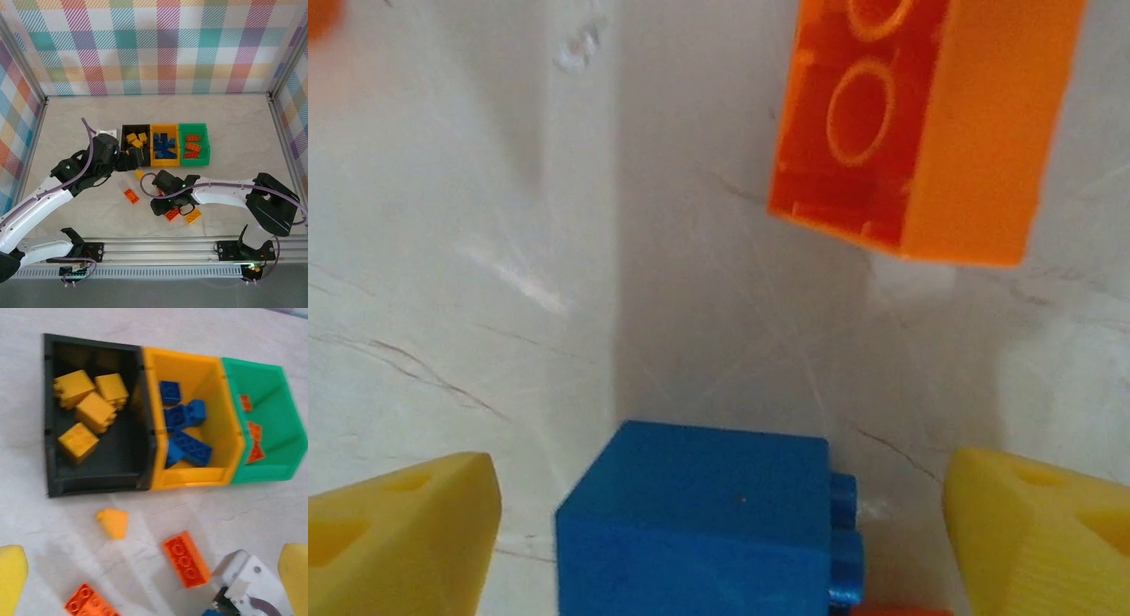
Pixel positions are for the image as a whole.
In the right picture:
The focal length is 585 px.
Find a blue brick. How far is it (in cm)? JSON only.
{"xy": [703, 527], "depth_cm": 7.8}
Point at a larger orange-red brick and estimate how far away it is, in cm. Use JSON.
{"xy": [940, 81], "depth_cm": 5.9}
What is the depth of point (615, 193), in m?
0.104
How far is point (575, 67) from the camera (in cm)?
10.2
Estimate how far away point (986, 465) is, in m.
0.081
